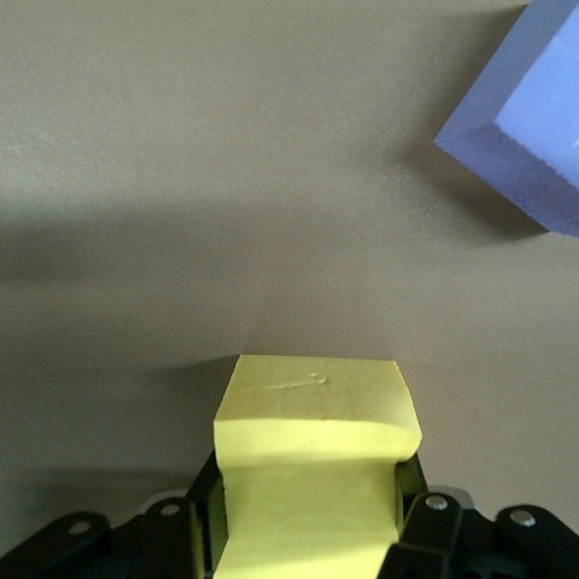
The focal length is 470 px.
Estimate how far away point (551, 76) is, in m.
0.115
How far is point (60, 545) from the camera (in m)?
0.099
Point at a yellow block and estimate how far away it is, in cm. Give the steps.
Location: (314, 433)
Edge pixels: (220, 467), (393, 467)
Size in the image = 393 − 220 = 173 px
Physical size ≈ 5.0 cm
Distance from the camera = focal length × physical size / size in the image = 470 × 5.0 / 173 = 13.6 cm
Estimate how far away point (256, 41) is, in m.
0.163
